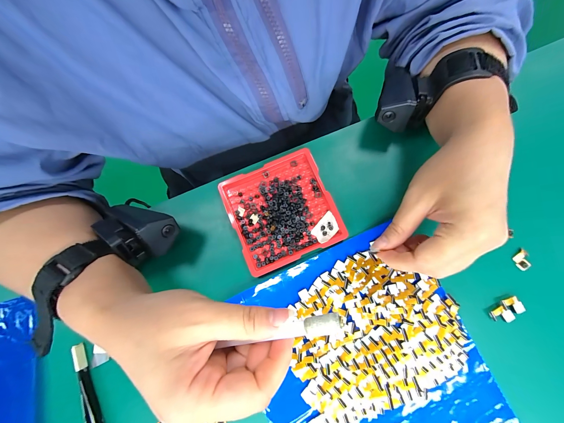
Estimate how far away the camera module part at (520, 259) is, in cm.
22.9
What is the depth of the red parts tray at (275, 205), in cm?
24.0
